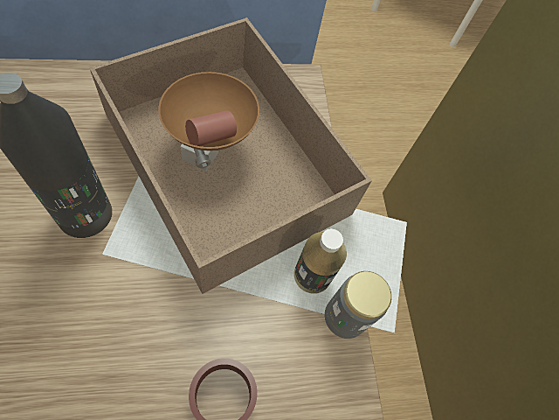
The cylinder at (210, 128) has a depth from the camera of 71 centimeters.
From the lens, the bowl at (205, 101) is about 80 centimeters away.
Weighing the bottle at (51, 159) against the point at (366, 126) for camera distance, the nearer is the bottle at (51, 159).
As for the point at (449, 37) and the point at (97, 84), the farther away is the point at (449, 37).
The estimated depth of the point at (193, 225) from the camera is 76 centimeters.
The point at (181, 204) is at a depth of 78 centimeters.
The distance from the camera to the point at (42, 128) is 52 centimeters.
